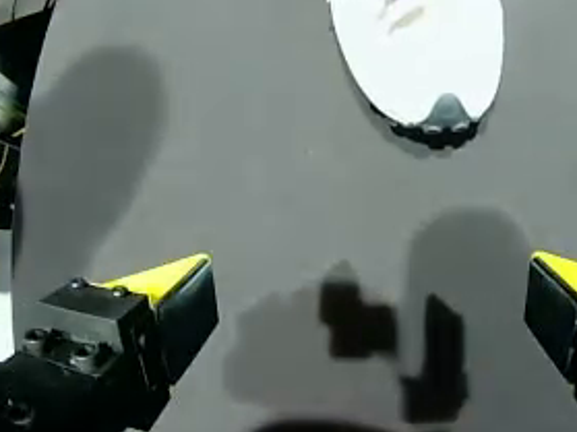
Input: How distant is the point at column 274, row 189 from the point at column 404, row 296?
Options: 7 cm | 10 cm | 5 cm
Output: 10 cm
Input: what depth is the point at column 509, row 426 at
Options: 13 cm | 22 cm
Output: 22 cm
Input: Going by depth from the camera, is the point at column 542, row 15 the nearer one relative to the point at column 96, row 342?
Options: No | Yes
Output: No
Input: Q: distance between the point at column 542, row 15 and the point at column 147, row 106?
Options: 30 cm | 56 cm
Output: 30 cm
